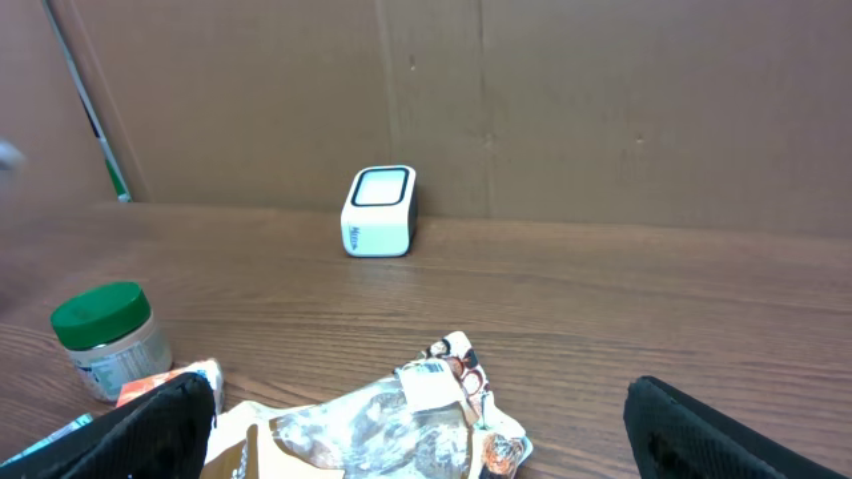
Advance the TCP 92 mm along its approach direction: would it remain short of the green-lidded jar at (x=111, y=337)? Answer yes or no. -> yes
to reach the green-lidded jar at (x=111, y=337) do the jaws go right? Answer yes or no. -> no
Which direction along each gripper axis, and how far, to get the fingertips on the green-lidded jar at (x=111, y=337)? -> left: 252 mm, down: 145 mm and forward: 206 mm
